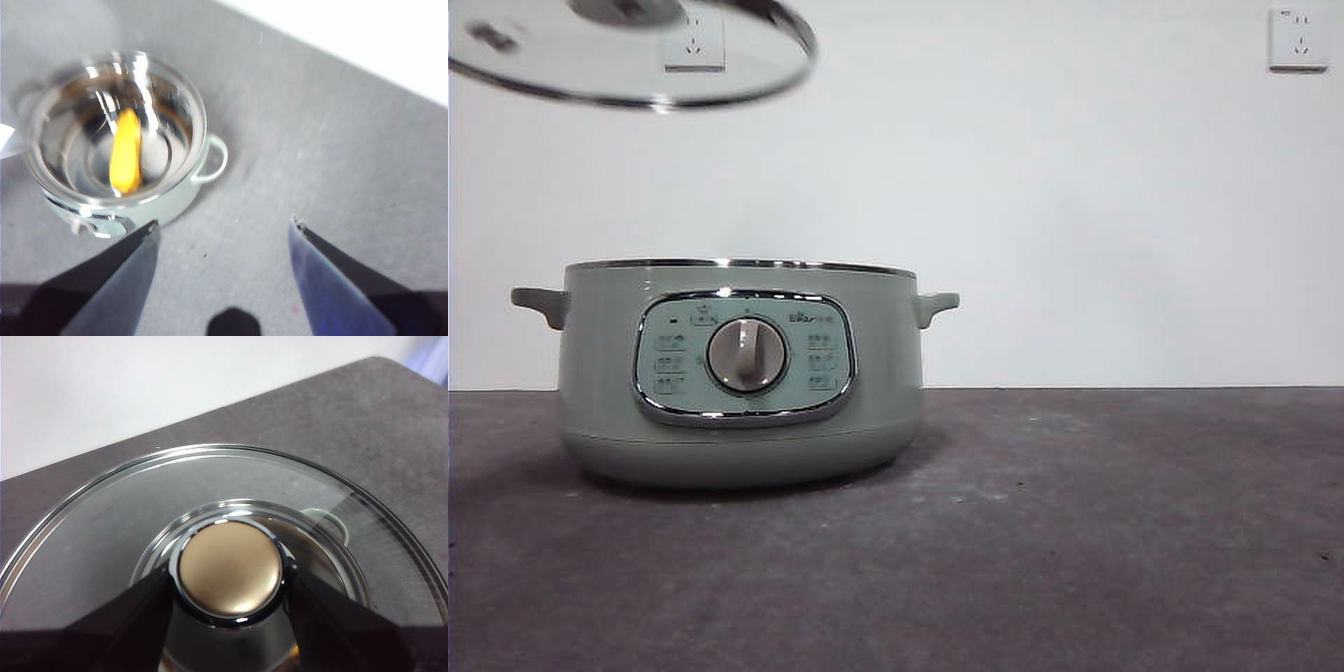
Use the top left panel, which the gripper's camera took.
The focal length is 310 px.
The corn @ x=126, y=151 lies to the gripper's left.
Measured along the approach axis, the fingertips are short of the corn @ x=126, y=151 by 33.8 cm.
